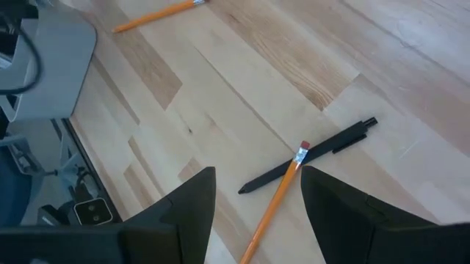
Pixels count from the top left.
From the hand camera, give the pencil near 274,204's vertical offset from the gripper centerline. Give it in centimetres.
down 8.6
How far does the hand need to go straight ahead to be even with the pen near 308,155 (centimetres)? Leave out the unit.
9.4
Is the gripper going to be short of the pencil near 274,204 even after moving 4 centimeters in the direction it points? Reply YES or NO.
YES
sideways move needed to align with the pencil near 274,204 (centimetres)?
right 2.6
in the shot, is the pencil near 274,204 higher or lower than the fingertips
lower
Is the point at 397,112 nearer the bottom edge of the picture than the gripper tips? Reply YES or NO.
NO
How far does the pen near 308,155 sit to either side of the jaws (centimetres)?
right 5.3
